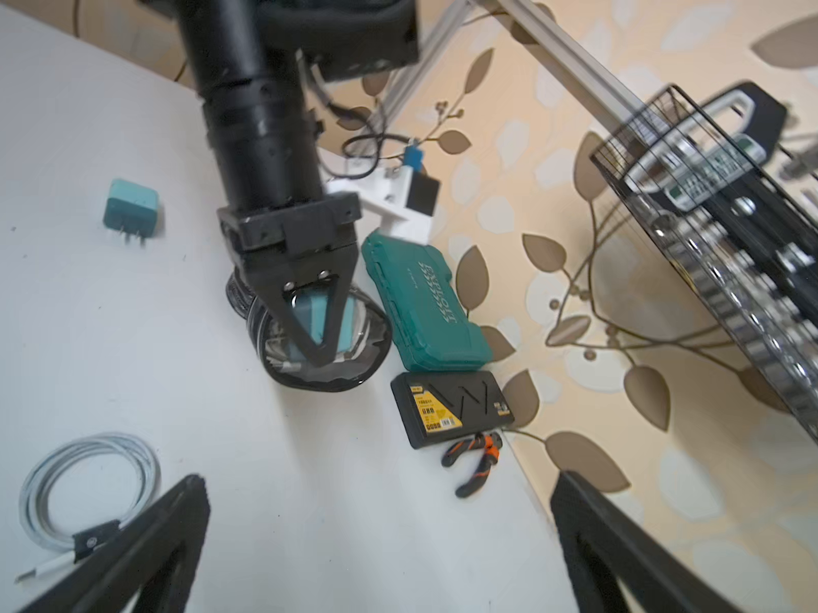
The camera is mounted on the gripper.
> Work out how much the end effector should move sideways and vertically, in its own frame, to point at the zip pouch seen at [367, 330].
0.3 in left / 2.8 in down
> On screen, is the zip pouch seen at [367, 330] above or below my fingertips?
above
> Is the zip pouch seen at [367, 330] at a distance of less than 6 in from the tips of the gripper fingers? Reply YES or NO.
NO
